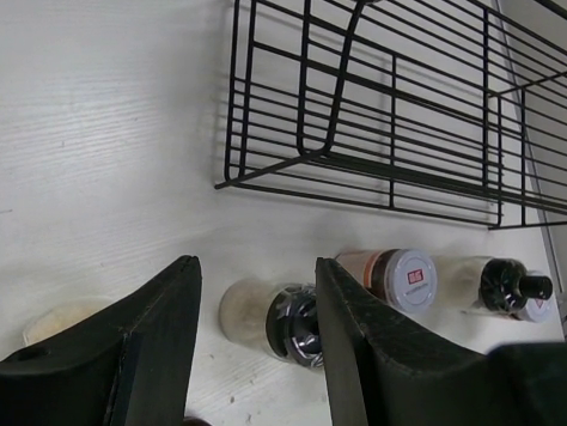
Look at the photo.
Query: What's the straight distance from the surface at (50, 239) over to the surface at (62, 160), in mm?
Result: 63 millimeters
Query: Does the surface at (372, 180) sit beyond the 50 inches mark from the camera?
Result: no
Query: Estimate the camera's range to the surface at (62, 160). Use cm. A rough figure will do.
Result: 37 centimeters
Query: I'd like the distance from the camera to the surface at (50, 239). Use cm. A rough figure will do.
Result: 36 centimeters
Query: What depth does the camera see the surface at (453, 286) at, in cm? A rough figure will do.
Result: 54 centimeters
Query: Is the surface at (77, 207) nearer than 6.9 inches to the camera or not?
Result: no
